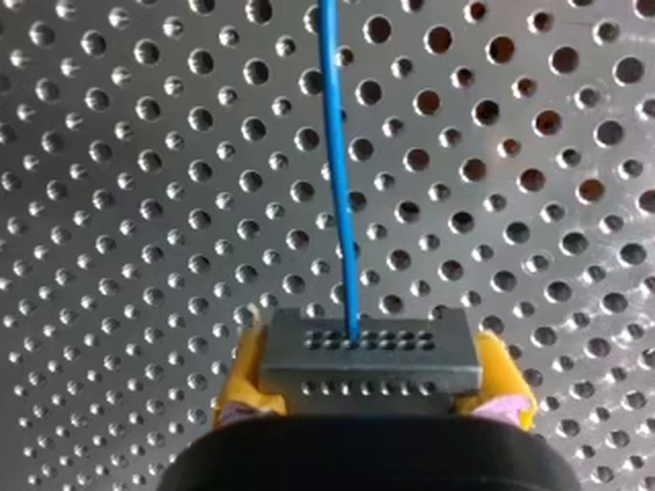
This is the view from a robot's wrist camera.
Measured point to point, the connector at (371, 354) and pixel (295, 80) are 0.128 m apart.
Of the connector at (371, 354) and pixel (295, 80), the one nearer the lens is the connector at (371, 354).
The 3D distance between pixel (76, 393) and pixel (326, 193) comes to 0.167 m.
The depth at pixel (398, 238) is 0.231 m.
